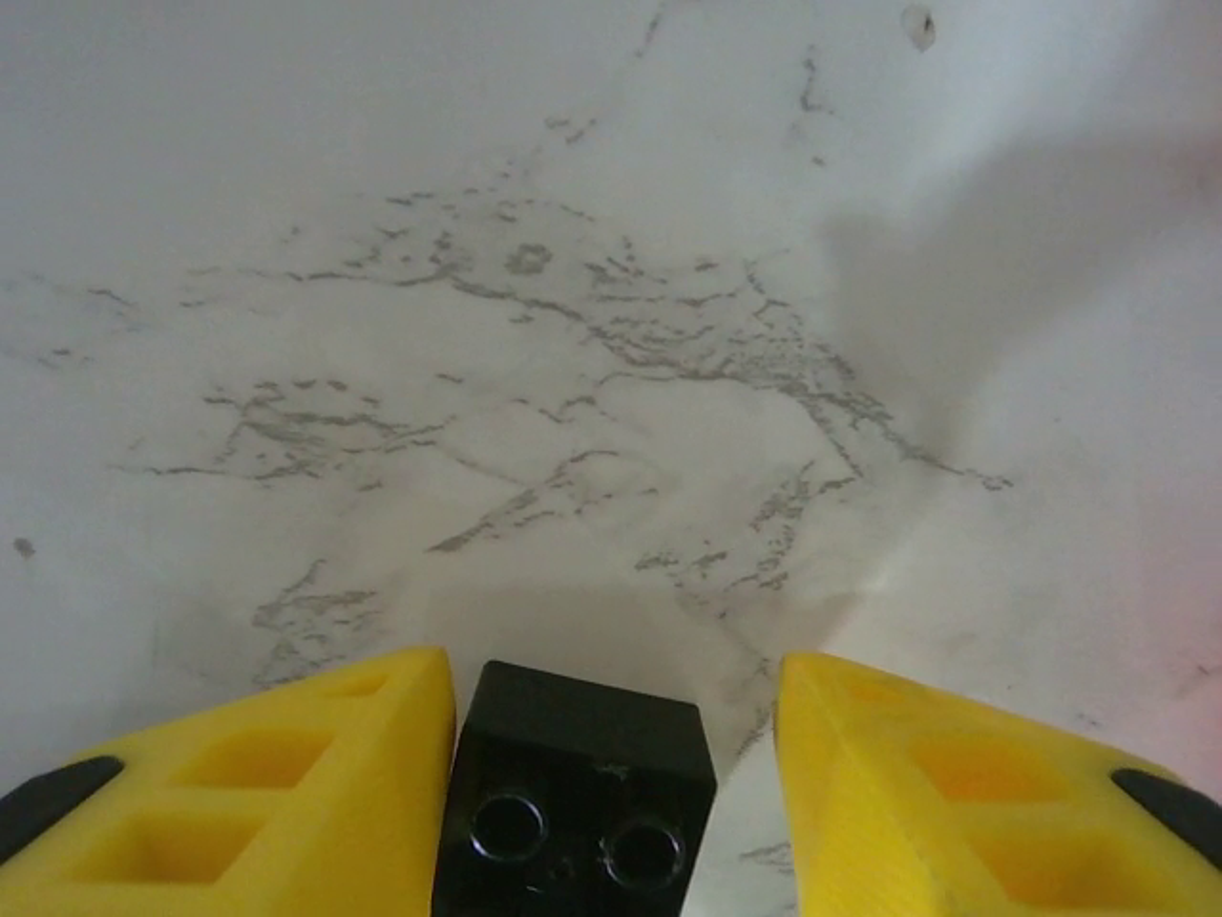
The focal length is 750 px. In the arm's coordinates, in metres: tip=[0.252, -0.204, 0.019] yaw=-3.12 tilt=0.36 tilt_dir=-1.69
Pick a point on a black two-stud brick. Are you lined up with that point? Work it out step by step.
Black two-stud brick: pixel (573, 793)
Going straight down, the gripper lands at: (616, 688)
Error right in the image: about -0.006 m
Error up in the image: about -0.006 m
Image right, in the arm's axes = (cos(yaw), sin(yaw)) = (cos(-3.12), sin(-3.12)) = (-1.000, -0.022)
Image up, in the arm's axes = (-sin(yaw), cos(yaw)) = (0.022, -1.000)
Move = error right * image right + error up * image up = -0.006 * (-1.000, -0.022) + (-0.006) * (0.022, -1.000) = (0.006, 0.006) m
Goal = tip + move = (0.252, -0.204) + (0.006, 0.006) = (0.258, -0.198) m
Length of the move = sqrt(0.006^2 + 0.006^2) = 0.008 m
Lined up (within 0.02 m)? 0.008 < 0.02, so yes
